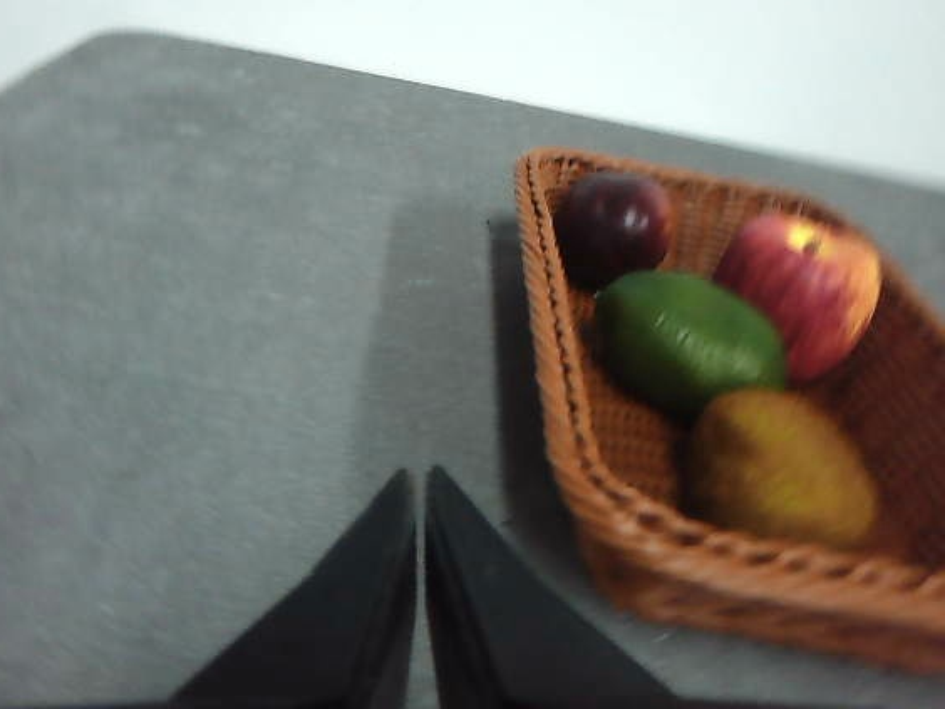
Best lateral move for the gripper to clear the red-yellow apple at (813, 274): left.
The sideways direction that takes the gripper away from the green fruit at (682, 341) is left.
